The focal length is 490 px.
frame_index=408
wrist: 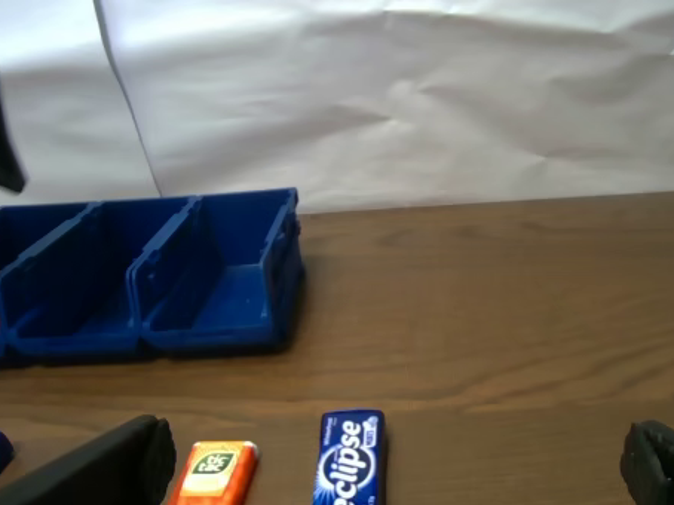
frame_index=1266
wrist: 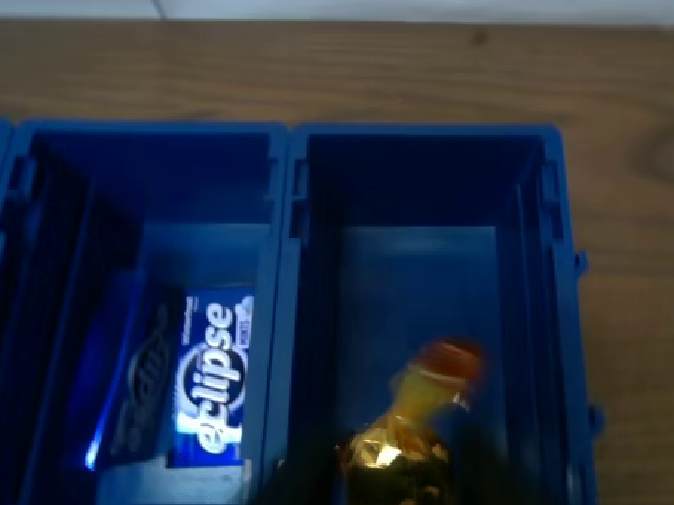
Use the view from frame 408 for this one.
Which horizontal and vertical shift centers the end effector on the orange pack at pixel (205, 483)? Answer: 10.9cm left and 15.2cm down in the end effector's frame.
